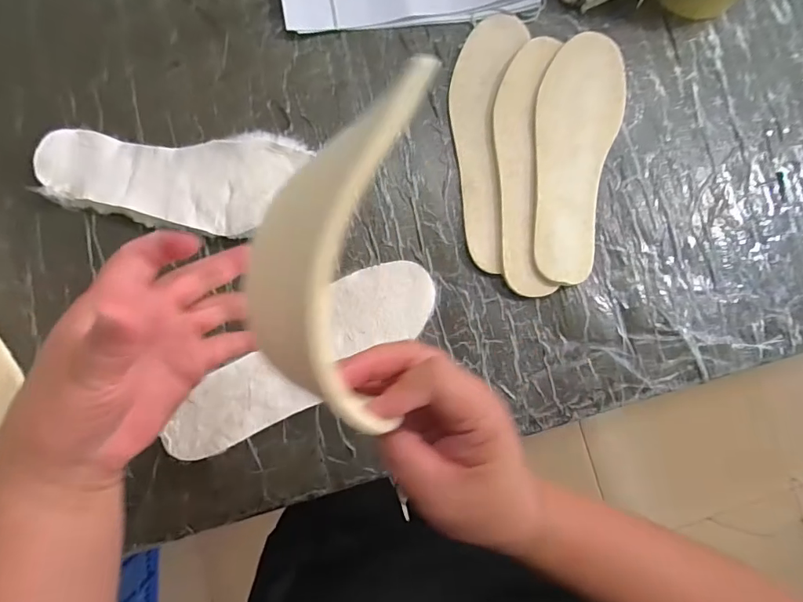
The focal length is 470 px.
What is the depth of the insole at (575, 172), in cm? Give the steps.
Endpoints: (596, 31), (546, 279)
True size: about 25.6 cm
Apparent size = sqrt((596 - 546)^2 + (279 - 31)^2) = 253 px
Distance from the camera = focal length * true size / apparent size = 470 * 25.6 / 253 = 47.6 cm
